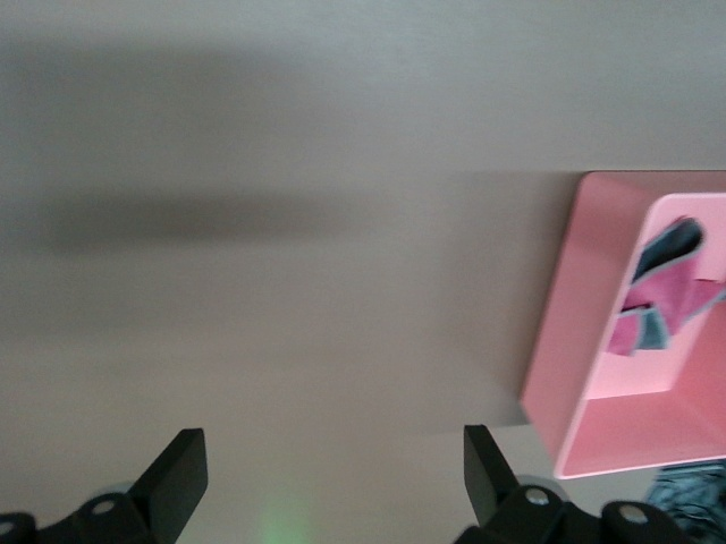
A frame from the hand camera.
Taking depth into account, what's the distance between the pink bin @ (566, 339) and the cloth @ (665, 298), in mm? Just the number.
129
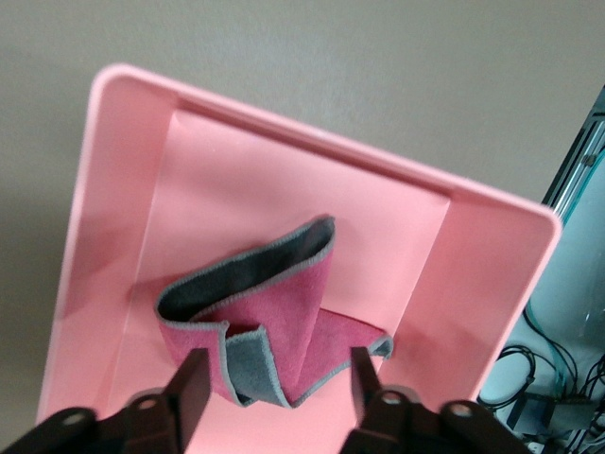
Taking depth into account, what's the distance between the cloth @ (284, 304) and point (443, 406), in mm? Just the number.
174
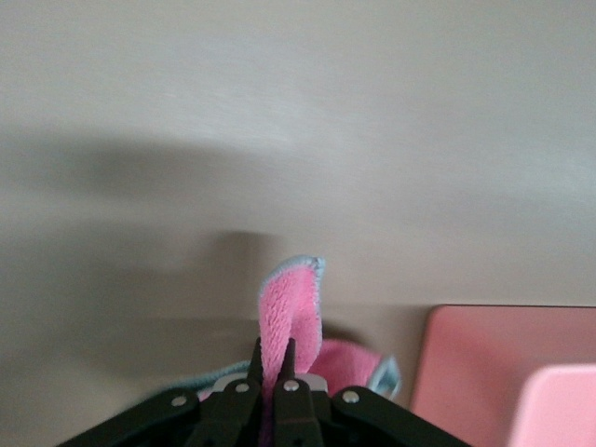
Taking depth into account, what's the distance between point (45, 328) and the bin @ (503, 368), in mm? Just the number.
270
